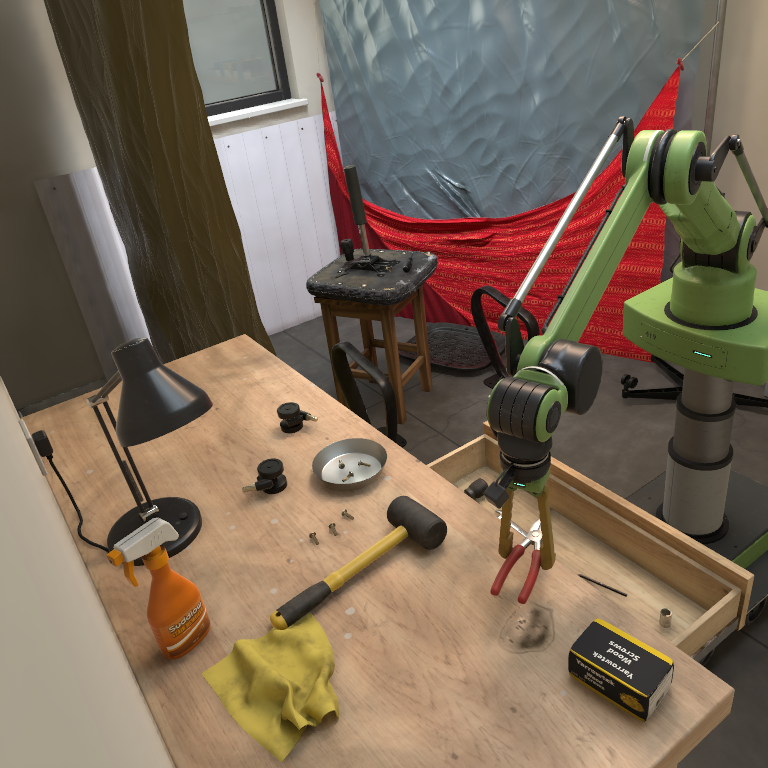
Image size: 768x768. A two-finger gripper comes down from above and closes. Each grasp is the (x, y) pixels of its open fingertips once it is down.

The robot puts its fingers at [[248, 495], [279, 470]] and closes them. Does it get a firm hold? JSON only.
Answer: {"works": false, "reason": "slips"}

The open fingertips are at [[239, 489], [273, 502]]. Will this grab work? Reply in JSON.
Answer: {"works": false, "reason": "slips"}

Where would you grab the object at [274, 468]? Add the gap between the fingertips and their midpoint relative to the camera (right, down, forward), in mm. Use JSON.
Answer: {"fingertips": [[250, 478], [291, 467]], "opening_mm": 82, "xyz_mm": [-221, 174, 1369]}

